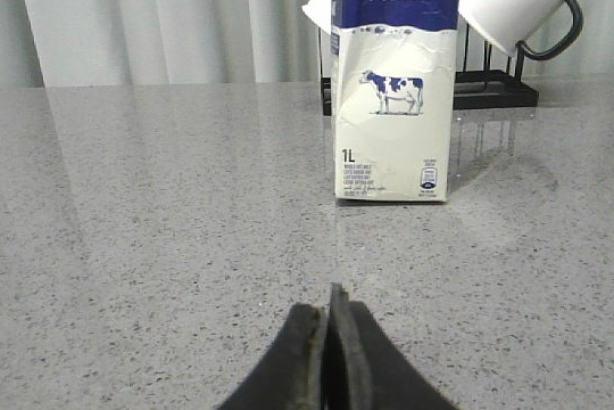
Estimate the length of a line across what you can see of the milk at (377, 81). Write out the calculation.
Physical size ≈ 7.2 cm
Opposite edges: (333, 80), (453, 83)
Apparent size = sqrt((453 - 333)^2 + (83 - 80)^2) = 120 px
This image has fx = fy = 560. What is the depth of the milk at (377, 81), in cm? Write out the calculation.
Depth = focal length * physical size / apparent size = 560 * 7.2 / 120 = 33.6 cm
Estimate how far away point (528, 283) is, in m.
0.281
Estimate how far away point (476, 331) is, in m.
0.247
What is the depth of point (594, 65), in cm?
76.1
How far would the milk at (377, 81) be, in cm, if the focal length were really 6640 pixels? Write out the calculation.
Depth = focal length * physical size / apparent size = 6640 * 7.2 / 120 = 398.4 cm
